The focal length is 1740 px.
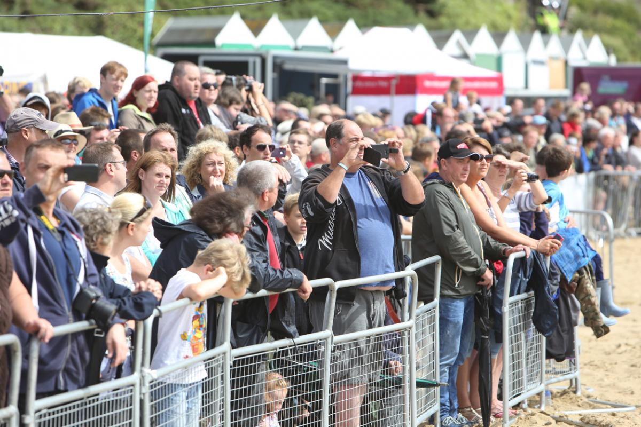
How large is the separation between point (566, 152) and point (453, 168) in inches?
105

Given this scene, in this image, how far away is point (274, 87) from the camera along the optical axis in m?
36.5

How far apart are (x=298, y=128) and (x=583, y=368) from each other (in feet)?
11.3

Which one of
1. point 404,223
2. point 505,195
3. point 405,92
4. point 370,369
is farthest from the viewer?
point 405,92

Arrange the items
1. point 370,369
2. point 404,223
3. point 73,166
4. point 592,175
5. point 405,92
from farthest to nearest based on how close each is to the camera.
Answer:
point 405,92 → point 592,175 → point 404,223 → point 370,369 → point 73,166

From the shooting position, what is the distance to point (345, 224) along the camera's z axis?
32.9 feet

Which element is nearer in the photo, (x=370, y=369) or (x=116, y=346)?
(x=116, y=346)

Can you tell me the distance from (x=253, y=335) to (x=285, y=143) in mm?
6861

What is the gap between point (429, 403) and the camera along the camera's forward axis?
36.5ft

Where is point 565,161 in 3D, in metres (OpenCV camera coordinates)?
(1.95, -0.41, 13.82)

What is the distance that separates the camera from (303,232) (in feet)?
36.5

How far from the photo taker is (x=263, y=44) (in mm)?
37875

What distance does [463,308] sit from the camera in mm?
11648

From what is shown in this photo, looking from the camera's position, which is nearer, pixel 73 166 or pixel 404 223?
pixel 73 166

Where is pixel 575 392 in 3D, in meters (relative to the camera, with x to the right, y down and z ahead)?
(2.11, 1.48, 14.36)

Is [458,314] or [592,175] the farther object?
[592,175]

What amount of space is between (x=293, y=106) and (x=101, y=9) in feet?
109

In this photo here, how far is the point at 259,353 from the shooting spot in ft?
27.6

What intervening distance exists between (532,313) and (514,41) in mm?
39406

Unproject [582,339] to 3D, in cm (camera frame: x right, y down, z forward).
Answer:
(274, 131, 1817)

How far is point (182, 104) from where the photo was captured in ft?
50.3

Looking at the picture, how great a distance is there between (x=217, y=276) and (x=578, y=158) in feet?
67.7

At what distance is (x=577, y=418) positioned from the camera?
42.7 ft
